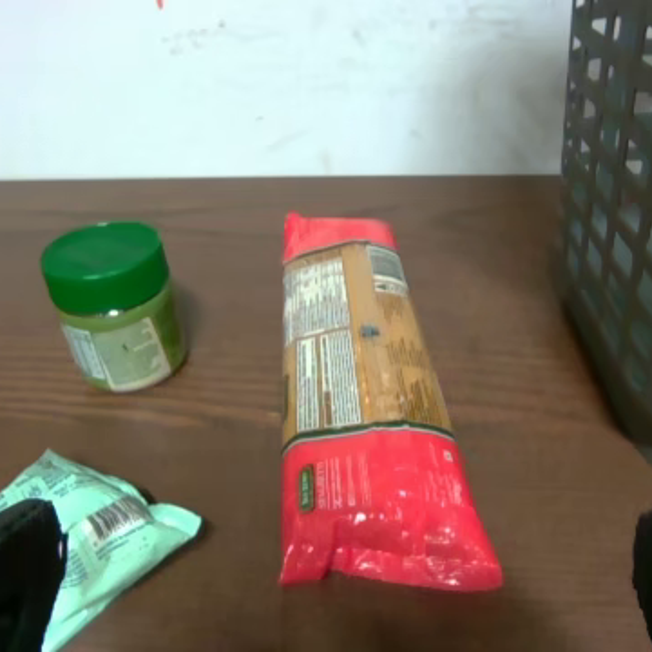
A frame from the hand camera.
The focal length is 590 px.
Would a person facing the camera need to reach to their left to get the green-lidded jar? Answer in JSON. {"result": "no"}
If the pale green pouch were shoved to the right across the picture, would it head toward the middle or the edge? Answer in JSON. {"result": "the middle"}
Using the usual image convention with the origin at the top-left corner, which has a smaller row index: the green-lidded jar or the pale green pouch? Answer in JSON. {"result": "the green-lidded jar"}
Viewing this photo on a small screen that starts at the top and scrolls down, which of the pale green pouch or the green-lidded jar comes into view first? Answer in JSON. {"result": "the green-lidded jar"}
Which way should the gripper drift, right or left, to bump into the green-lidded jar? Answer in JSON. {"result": "left"}
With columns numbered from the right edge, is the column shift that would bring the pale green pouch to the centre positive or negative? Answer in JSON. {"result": "negative"}
